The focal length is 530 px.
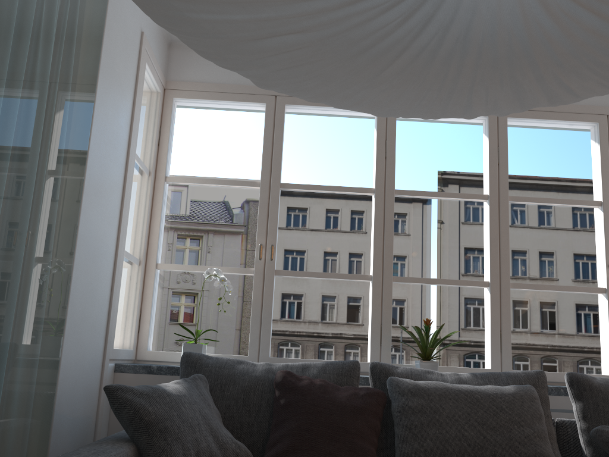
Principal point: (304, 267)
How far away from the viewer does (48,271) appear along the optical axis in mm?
1881

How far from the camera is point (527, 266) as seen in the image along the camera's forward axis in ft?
163

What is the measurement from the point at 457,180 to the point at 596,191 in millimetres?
23748

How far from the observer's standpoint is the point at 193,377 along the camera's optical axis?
87.0 inches

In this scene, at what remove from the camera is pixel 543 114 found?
3.26m

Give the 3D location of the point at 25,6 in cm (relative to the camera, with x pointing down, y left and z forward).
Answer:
(-81, 87, 163)

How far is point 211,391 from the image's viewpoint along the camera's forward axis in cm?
226

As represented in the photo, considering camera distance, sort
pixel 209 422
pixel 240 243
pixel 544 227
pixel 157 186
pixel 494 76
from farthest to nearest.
pixel 240 243, pixel 544 227, pixel 157 186, pixel 209 422, pixel 494 76

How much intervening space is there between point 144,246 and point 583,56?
8.20 feet

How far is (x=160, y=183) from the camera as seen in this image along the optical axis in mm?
3133

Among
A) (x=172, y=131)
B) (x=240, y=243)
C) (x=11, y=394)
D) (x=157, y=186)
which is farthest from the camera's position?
(x=240, y=243)

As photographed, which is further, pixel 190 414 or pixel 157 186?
pixel 157 186

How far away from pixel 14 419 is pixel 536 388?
210cm

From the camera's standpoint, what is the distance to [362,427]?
2.10m

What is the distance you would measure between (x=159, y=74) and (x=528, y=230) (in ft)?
171

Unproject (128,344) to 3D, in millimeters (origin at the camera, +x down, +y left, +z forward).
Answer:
(2615, 6058, 18067)

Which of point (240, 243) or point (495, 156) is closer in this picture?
point (495, 156)

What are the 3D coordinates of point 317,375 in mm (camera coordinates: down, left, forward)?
(480, -57, 2344)

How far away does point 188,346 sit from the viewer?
2.73 m

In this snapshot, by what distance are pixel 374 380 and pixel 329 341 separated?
5611 centimetres

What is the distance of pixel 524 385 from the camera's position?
2.31 metres

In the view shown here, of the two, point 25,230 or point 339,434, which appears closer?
point 25,230

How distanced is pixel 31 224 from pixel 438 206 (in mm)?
54514
